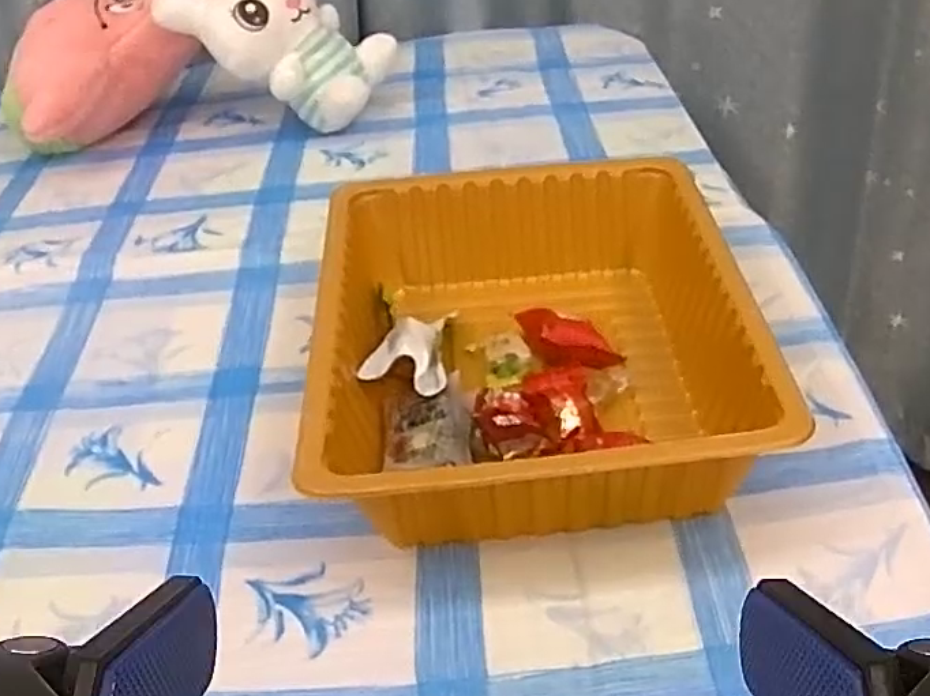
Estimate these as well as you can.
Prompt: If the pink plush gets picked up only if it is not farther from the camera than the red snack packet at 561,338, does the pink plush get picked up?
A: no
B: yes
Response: A

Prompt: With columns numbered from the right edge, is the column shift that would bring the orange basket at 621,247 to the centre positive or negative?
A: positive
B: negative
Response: A

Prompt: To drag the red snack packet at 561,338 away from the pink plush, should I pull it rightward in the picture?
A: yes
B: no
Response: A

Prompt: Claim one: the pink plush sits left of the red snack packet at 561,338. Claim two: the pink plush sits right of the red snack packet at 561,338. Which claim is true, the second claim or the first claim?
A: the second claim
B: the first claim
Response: B

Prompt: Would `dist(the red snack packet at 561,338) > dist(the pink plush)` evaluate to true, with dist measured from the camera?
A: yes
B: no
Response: B

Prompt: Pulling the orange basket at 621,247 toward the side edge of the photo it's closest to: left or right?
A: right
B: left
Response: A

